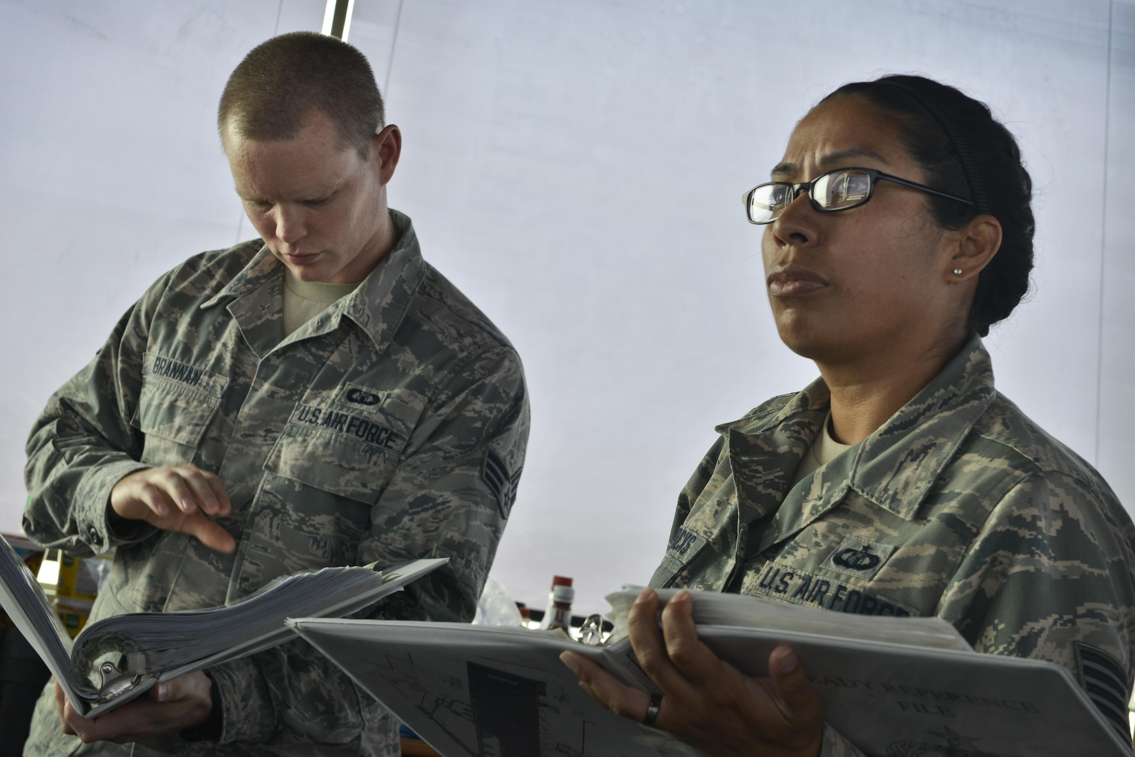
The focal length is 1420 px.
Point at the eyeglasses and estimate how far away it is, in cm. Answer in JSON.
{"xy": [824, 193], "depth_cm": 117.3}
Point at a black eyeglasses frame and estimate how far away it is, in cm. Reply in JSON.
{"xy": [834, 210], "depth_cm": 116.7}
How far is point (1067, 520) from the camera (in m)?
0.984
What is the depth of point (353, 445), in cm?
143.8
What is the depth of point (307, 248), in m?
1.480
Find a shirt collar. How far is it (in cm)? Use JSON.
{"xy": [871, 459], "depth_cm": 112.8}
